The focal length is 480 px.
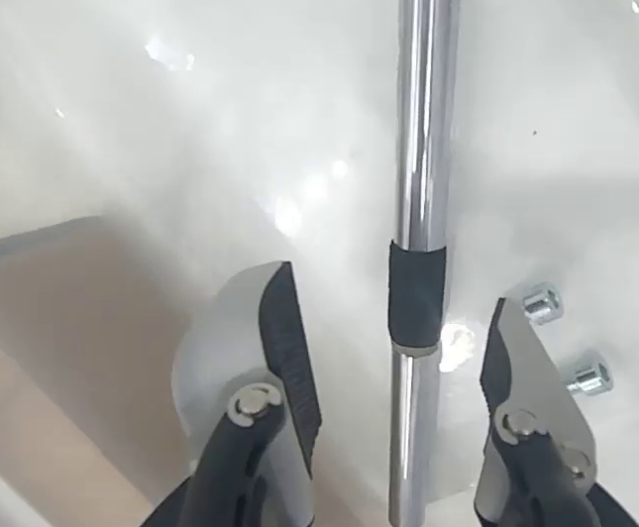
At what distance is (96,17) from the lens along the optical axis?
0.172 metres

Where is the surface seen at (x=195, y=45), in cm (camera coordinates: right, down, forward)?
(-4.0, -7.1, 16.4)

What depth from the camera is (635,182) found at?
0.136 metres

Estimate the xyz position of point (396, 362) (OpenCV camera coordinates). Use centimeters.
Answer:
(2.9, 3.7, 17.4)

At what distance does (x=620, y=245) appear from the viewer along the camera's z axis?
0.143 m

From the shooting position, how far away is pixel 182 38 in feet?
0.540

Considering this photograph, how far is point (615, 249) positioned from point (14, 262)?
0.643 feet

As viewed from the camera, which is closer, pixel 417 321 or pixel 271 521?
pixel 271 521

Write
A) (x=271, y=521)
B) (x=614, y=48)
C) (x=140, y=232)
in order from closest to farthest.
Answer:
(x=271, y=521)
(x=614, y=48)
(x=140, y=232)

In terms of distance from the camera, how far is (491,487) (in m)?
0.083

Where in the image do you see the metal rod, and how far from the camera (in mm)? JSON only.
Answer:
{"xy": [422, 83], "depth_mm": 140}

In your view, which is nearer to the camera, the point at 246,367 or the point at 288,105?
the point at 246,367

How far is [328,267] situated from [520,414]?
10.1 cm

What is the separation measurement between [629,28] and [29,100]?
20.4 cm

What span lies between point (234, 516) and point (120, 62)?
0.524ft

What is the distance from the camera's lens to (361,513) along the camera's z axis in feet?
0.688

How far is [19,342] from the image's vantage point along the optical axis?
147 mm

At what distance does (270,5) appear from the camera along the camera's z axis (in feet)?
0.499
